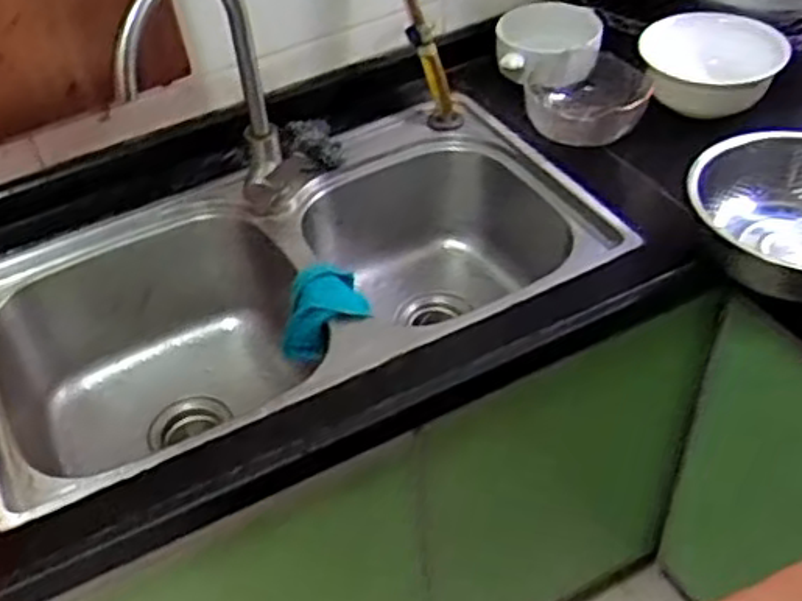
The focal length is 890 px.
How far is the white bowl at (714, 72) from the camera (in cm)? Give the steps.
Endpoints: (637, 50), (792, 50)
Actual size: about 20.8 cm
Size in the image = 792 - 637 = 155 px
Depth = focal length * actual size / size in the image = 890 * 20.8 / 155 = 119.4 cm
